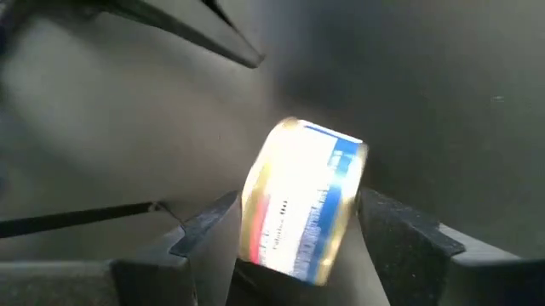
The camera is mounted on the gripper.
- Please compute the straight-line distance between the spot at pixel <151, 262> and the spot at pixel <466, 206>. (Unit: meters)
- 0.183 meters
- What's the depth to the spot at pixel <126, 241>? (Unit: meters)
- 0.254 meters
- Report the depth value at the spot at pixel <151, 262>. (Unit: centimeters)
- 5.4 centimeters
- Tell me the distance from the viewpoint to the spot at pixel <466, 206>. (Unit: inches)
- 6.7 inches
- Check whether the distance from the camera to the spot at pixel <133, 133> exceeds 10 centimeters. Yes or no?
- yes
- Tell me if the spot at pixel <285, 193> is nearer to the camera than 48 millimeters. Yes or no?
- no
